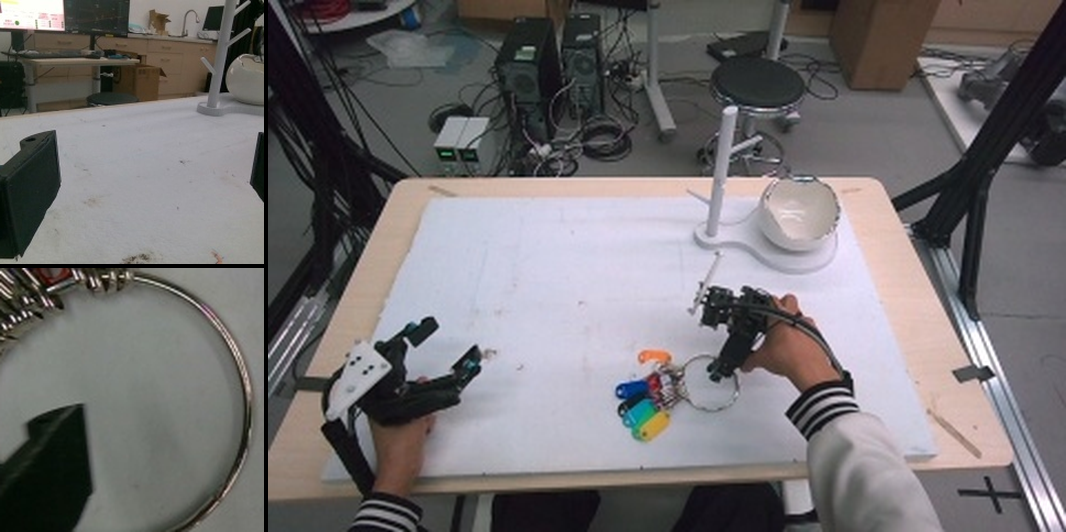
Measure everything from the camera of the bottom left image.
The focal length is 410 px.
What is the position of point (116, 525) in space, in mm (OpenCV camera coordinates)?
(-5, 41, 135)

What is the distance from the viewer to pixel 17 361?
0.448 ft

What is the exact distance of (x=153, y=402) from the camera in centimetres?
13.0

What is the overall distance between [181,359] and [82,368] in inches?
1.24

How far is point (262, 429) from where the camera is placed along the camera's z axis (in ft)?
0.409

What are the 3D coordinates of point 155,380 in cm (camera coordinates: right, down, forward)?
(0.8, -0.6, 13.0)

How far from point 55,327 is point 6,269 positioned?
21 mm

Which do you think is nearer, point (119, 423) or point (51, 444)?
point (51, 444)

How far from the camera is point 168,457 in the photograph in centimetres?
13.1

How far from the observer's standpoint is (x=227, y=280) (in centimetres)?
12.3

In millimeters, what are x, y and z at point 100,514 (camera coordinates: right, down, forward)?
(-9, 37, 135)

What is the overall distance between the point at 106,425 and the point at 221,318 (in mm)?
49

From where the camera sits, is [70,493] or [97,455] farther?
[97,455]

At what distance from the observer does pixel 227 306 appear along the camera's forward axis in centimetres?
12.4

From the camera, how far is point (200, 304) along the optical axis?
12.3cm

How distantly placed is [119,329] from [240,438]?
5.1 centimetres

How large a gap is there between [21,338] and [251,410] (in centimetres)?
7.5

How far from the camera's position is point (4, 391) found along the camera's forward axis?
138 millimetres

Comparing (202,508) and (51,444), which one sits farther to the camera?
(202,508)

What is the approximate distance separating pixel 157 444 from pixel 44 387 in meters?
0.040

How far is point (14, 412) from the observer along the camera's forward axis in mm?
138
